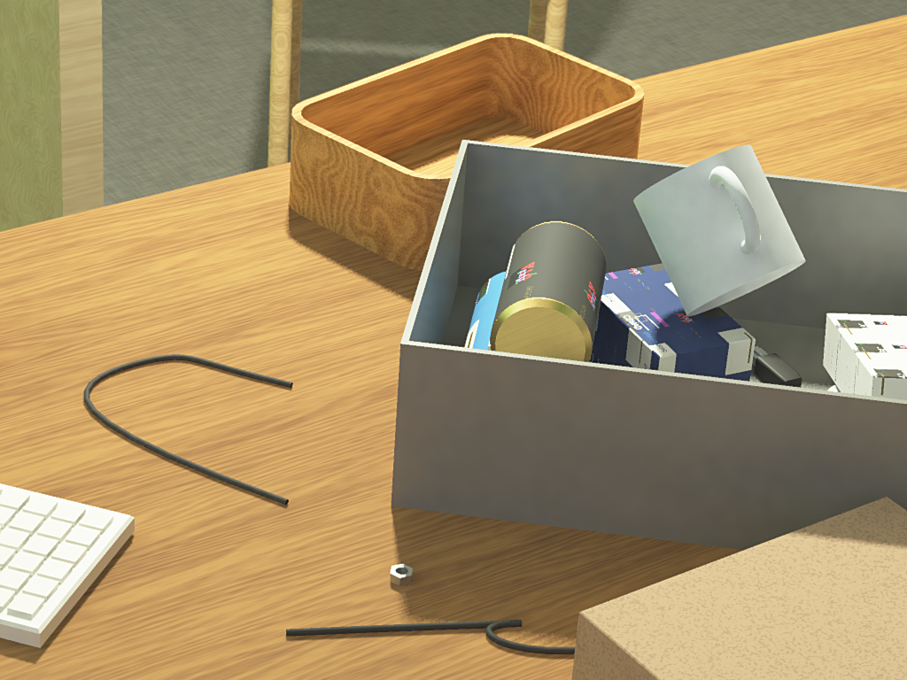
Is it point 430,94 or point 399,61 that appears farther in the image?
point 399,61

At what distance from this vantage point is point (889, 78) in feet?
7.330

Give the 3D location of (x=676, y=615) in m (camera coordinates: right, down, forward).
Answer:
(0.126, 0.156, 1.405)

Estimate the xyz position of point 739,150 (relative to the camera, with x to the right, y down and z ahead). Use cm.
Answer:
(18.8, -12.5, 163.7)

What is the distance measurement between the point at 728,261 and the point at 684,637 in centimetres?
32.0

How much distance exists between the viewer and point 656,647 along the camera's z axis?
1.378 metres

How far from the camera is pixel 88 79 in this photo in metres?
2.809

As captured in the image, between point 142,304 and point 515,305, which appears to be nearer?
point 515,305

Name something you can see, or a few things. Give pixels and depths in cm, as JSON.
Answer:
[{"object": "bin", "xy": [432, 130], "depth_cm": 205.3}]

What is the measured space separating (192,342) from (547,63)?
0.460m

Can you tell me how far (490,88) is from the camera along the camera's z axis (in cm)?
208.6

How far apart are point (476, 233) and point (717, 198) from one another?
0.251 meters

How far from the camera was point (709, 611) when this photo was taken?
1411 millimetres

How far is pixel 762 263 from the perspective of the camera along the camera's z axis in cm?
161.8

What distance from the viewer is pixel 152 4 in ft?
14.390

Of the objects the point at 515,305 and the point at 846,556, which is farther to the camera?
the point at 515,305

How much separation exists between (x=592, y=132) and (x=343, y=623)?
594 mm

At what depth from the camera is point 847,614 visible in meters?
1.417
